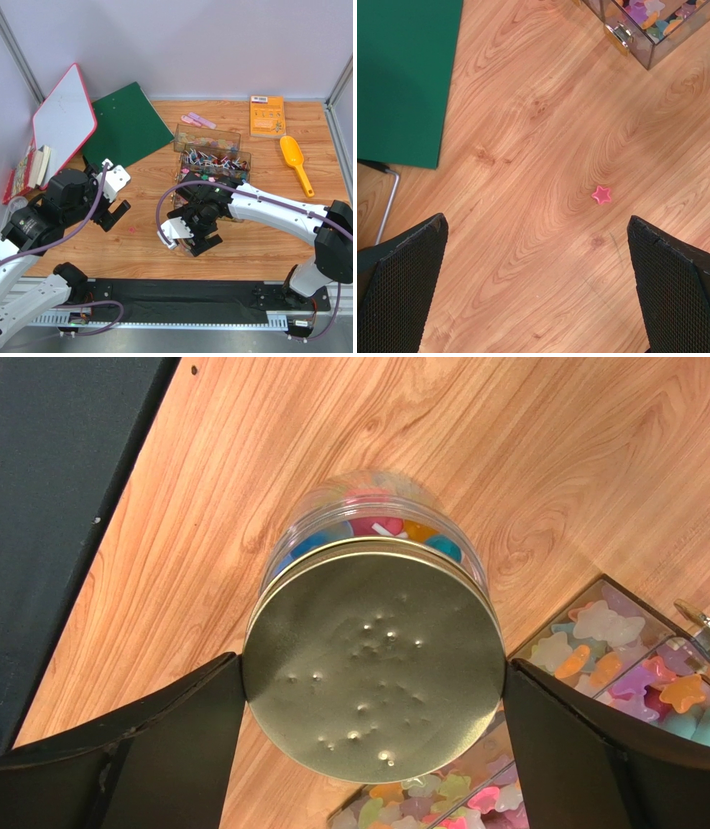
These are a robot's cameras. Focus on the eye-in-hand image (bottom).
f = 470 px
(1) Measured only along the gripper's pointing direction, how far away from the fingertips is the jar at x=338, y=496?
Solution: Something like 0.057 meters.
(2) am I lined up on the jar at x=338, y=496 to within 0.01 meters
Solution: No
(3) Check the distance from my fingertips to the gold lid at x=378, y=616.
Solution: About 0.024 meters straight-line.
